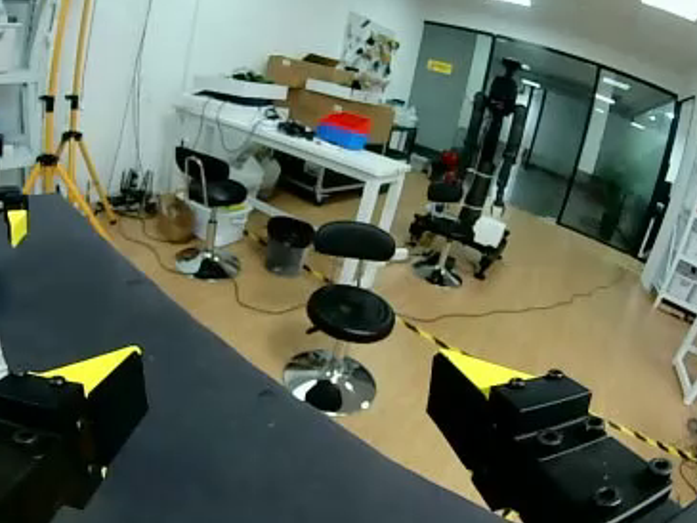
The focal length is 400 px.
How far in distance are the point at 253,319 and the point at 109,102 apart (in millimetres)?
1693

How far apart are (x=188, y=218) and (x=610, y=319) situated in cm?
310.7

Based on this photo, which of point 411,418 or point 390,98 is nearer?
point 411,418

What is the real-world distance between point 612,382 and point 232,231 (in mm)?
2451

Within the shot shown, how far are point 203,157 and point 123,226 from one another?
40.40 inches

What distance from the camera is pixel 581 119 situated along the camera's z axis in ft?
14.278

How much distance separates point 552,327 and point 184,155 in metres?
2.385

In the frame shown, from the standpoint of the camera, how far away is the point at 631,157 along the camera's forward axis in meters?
4.106

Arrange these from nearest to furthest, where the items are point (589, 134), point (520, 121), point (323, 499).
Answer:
point (323, 499) → point (520, 121) → point (589, 134)

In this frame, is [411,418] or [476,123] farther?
[476,123]

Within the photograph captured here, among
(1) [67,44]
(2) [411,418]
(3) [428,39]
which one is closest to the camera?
(2) [411,418]

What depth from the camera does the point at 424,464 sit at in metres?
1.262

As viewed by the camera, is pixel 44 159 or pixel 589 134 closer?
pixel 44 159

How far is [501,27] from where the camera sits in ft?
14.903

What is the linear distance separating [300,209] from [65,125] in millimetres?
1898

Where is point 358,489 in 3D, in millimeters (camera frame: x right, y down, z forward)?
(16, 223, 349)

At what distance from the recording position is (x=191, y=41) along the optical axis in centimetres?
238.2

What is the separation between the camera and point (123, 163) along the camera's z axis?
2.390 meters

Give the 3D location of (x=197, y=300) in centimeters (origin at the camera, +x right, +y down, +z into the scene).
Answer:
(-71.0, 19.5, 181.4)

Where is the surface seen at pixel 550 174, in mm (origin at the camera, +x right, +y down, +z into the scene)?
(2723, -1075, 4789)

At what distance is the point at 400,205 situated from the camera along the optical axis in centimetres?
374.4

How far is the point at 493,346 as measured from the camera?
6.763 feet

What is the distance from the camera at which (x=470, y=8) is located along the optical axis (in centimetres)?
454.1
